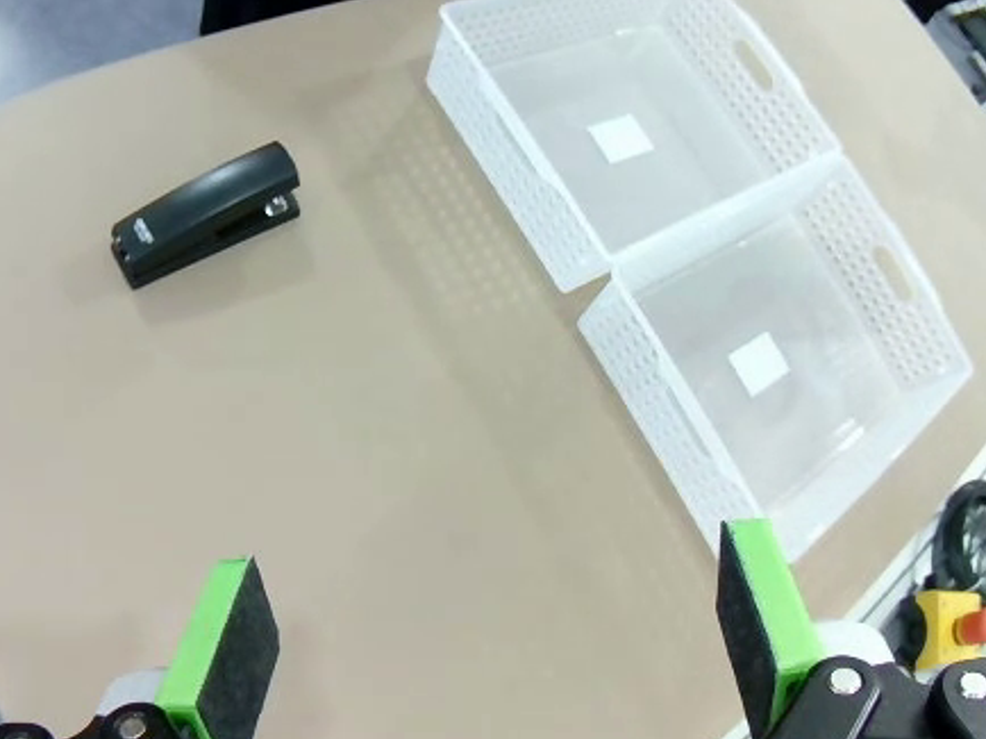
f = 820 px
The stapler — how long is it? Give it in mm. Reply in plain English.
Answer: Estimated 117 mm.
What's the range from the camera to the stapler? Give it in mm. Reply in plain English.
Answer: I'd estimate 460 mm.
